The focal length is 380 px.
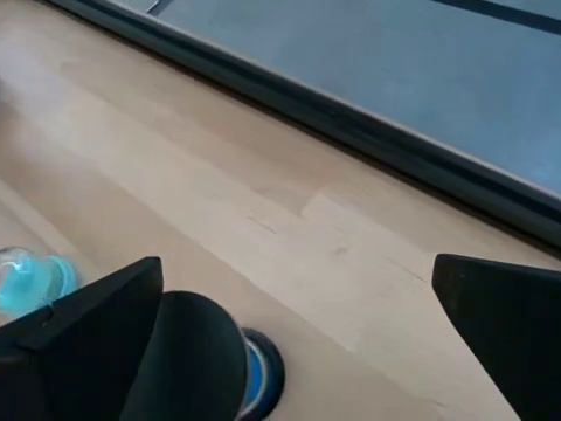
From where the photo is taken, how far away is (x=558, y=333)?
7.0 centimetres

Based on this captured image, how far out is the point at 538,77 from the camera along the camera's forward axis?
1.125m

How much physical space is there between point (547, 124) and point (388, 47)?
1.692ft

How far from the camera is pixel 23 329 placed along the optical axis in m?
0.064

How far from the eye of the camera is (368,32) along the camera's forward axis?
128.3 cm

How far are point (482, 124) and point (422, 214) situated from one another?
1.030m

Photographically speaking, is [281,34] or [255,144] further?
[281,34]

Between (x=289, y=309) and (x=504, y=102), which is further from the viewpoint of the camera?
(x=504, y=102)

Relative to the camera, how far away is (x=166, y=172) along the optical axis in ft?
0.839

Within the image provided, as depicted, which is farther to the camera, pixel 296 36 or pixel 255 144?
pixel 296 36

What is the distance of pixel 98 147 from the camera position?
0.273 meters

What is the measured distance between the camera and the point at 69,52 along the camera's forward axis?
323 mm

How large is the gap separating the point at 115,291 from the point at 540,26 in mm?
1540

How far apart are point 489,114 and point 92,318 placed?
124.4 centimetres

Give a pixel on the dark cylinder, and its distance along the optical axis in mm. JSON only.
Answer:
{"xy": [201, 358], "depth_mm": 105}

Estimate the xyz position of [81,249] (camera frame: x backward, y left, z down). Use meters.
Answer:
(-0.239, 0.128, 0.025)

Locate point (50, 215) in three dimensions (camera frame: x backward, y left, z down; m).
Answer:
(-0.254, 0.157, 0.004)

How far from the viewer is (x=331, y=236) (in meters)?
0.222
